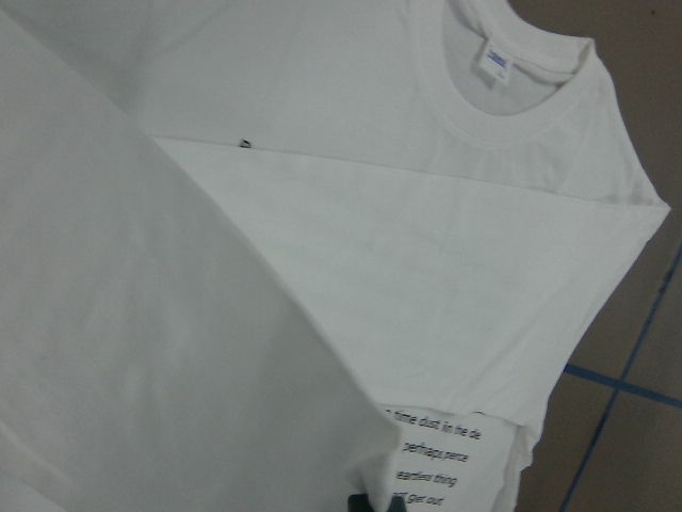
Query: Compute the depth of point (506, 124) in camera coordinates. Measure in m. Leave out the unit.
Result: 0.371
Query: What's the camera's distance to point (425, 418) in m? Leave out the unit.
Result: 0.401
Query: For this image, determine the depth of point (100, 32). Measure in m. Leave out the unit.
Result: 0.238
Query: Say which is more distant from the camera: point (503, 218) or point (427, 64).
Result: point (503, 218)
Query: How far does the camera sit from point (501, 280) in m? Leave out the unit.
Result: 0.406
